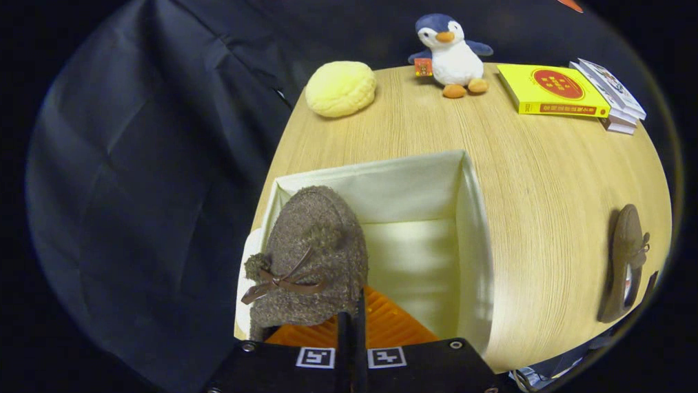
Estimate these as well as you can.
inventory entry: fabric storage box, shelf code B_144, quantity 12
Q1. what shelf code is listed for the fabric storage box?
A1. the shelf code is B_144.

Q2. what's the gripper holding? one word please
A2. shoe

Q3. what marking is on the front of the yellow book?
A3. a red circle with yellow details

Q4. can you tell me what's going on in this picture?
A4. a gripper is holding a brown shoe with a bow over a cream fabric box on a wooden table, with a plush penguin, a yellow plush, some books and another brown shoe around it.

Q5. Work out how far pixel column 455, row 249 is from the camera's viewpoint. Measure in centimetres. Leave out the unit.
A5. 27

